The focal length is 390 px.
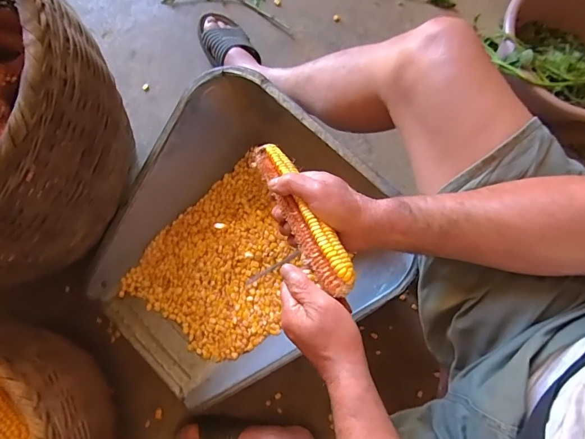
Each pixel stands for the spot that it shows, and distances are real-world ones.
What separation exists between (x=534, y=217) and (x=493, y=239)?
0.04 metres

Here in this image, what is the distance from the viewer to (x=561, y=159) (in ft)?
1.33

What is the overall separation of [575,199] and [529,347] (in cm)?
13.7

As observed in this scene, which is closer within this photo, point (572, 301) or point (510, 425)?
point (510, 425)

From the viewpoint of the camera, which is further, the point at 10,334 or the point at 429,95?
the point at 10,334

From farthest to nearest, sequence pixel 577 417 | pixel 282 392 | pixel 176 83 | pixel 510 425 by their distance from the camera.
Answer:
1. pixel 176 83
2. pixel 282 392
3. pixel 510 425
4. pixel 577 417

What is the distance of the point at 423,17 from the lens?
0.93 m

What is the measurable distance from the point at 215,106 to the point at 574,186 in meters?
0.50

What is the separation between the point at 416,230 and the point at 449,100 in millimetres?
145

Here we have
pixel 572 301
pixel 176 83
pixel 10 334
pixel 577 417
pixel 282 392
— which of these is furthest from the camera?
pixel 176 83

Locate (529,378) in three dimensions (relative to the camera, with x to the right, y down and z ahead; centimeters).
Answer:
(21.2, 14.2, 34.6)

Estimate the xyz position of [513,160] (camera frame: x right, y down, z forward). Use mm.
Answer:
(227, -60, 398)

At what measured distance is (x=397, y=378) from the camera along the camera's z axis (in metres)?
0.76

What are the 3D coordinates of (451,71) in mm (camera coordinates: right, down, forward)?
(170, -159, 415)

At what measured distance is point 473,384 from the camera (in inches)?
14.84

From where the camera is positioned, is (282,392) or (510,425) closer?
(510,425)

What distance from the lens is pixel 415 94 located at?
1.447ft

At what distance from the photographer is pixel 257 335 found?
2.204 ft

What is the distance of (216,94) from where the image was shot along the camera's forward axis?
0.61m

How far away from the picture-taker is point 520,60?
73.8 centimetres

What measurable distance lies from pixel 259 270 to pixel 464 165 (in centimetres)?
40.0

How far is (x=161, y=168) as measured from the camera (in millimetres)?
643

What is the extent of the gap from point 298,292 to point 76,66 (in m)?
0.37
